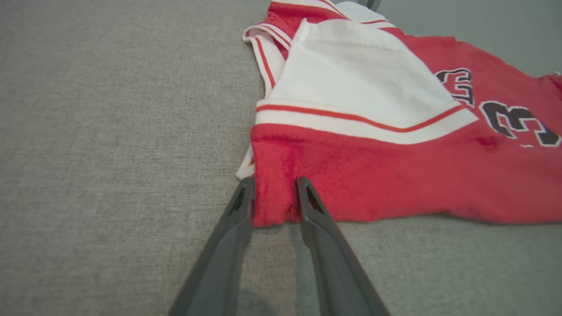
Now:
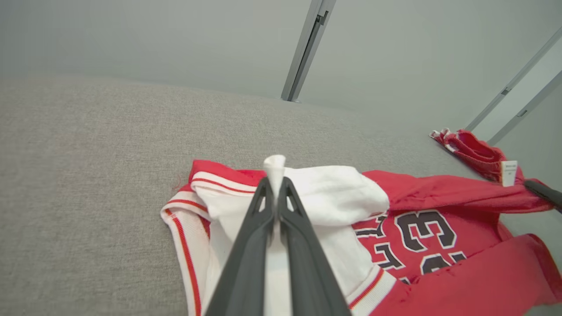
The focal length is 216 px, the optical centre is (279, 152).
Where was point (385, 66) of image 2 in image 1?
out of view
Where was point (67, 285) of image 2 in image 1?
[133, 198]
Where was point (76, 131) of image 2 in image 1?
[132, 32]
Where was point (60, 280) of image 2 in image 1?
[124, 191]
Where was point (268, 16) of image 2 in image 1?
out of view
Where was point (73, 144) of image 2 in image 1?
[131, 43]
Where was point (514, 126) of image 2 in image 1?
out of view
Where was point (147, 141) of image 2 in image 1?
[213, 46]
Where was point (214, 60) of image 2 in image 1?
out of view
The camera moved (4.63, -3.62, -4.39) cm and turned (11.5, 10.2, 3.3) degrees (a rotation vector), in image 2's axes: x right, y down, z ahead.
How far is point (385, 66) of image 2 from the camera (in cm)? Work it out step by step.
Same point in image 1: out of view, so can't triangulate
Estimated depth ≈ 72.9 cm
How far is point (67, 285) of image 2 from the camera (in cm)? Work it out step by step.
Same point in image 1: (133, 198)
Lens distortion: too large to triangulate
Estimated depth ≈ 11.7 cm
